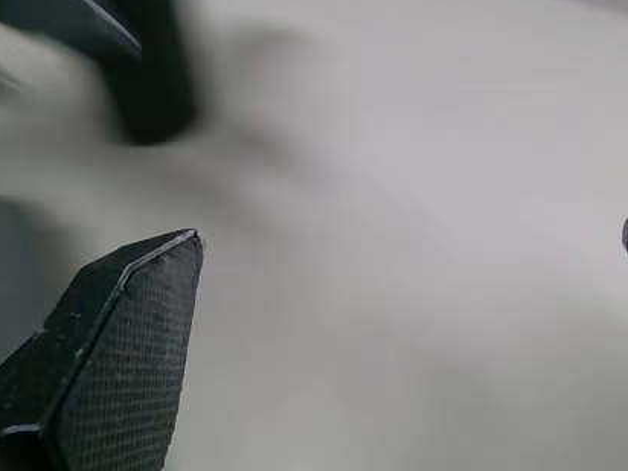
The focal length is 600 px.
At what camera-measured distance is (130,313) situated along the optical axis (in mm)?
74

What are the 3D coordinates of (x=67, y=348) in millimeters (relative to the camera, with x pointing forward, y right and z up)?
(66, -26, -12)

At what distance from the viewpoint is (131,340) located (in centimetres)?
7.4

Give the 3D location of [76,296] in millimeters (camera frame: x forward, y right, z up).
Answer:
(74, -28, -7)

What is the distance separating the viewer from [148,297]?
0.262 feet

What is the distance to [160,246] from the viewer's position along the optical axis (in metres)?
0.087

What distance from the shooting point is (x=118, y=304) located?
2.81 inches

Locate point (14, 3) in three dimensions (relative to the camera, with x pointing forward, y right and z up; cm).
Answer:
(19.3, -9.5, 7.4)

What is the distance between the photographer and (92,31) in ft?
0.630

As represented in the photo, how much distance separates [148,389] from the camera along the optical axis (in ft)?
0.258

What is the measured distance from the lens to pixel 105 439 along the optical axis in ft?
0.220

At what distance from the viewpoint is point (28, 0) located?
0.192 m

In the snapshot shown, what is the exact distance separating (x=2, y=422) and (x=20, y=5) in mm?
174
